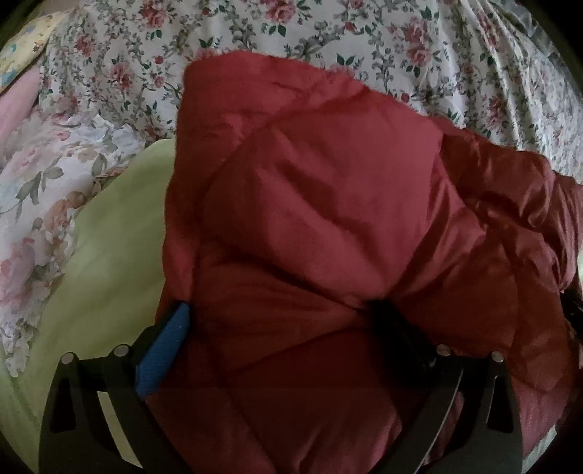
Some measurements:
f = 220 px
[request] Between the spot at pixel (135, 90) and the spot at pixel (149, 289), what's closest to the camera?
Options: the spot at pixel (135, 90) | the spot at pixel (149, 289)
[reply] the spot at pixel (149, 289)
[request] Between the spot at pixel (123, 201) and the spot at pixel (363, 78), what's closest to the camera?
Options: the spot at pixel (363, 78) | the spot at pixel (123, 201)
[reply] the spot at pixel (363, 78)
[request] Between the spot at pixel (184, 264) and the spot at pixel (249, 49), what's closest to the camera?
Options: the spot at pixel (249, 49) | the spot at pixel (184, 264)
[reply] the spot at pixel (184, 264)
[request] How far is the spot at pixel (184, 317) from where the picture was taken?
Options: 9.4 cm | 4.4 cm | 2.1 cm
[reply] 9.4 cm
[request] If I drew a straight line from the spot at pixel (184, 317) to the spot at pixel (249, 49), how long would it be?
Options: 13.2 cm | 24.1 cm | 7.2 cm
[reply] 24.1 cm
